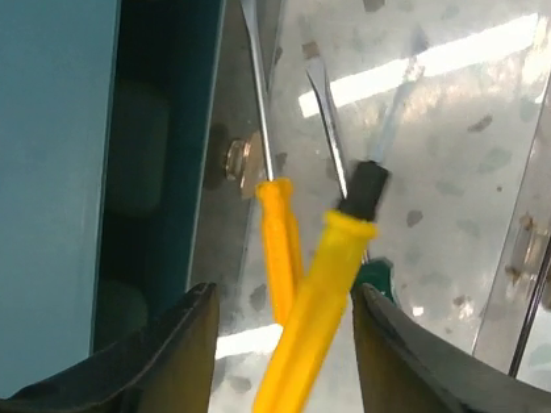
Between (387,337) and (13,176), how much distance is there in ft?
0.552

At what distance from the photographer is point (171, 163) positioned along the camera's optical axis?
10.42 inches

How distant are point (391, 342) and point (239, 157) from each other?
21.1cm

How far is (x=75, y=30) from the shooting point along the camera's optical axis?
186mm

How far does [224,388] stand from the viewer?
37.6cm

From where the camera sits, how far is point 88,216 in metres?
0.195

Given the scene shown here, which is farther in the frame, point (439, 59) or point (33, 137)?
point (439, 59)

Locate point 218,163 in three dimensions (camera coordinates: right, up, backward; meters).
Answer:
(-0.037, 0.028, -0.347)

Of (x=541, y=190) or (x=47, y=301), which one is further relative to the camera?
(x=541, y=190)

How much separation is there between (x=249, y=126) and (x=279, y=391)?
20.2 cm

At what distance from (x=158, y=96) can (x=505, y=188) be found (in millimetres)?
198

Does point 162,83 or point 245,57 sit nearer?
point 162,83

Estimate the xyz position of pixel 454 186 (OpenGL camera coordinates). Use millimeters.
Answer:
(105, 12, -303)

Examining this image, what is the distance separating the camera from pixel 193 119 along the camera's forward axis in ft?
0.845

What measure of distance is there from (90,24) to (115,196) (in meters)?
0.113

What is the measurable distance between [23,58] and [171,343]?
0.147 meters

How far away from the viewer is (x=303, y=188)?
33.4 cm

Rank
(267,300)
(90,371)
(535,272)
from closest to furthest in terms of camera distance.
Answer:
(90,371) → (535,272) → (267,300)

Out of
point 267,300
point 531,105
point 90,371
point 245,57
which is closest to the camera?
point 90,371

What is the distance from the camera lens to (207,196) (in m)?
0.352

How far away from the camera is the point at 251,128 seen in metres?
0.338

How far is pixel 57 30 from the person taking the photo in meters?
0.189

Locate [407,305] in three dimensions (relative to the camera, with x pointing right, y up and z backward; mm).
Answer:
(83, -63, -322)
